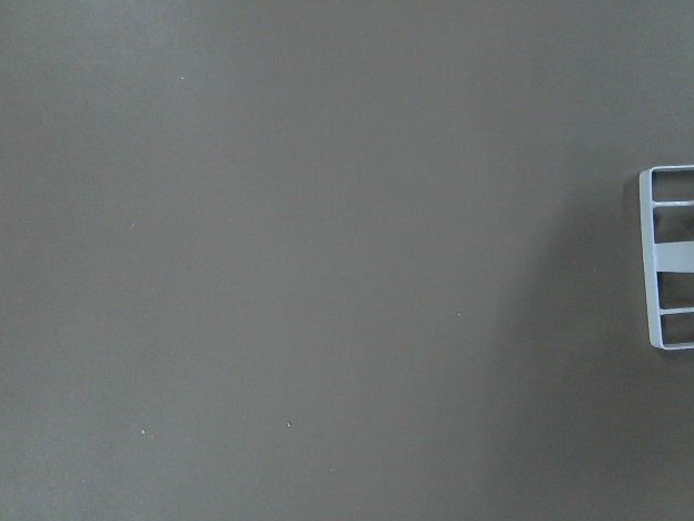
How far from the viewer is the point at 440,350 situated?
15.17 inches

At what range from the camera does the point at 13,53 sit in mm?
399

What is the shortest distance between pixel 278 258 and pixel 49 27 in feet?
0.834

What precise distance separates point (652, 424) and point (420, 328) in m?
0.184

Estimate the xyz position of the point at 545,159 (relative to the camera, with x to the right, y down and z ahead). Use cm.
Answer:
(14.9, -7.6, 38.9)

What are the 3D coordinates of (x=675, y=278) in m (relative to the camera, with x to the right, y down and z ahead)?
(0.243, 0.014, 0.383)

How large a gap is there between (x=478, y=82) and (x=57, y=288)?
0.355m

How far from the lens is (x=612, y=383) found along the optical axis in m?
0.382

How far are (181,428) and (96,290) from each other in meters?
0.123

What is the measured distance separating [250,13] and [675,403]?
1.420 feet

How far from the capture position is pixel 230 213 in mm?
392

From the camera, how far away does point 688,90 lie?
1.280 feet

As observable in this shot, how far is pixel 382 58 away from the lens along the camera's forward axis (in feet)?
1.292

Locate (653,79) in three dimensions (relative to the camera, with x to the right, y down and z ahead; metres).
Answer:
(0.231, -0.137, 0.391)

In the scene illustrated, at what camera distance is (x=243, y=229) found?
0.391m

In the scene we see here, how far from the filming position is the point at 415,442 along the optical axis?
0.383 metres

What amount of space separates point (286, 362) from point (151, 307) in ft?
0.360

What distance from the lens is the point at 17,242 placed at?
0.393 metres
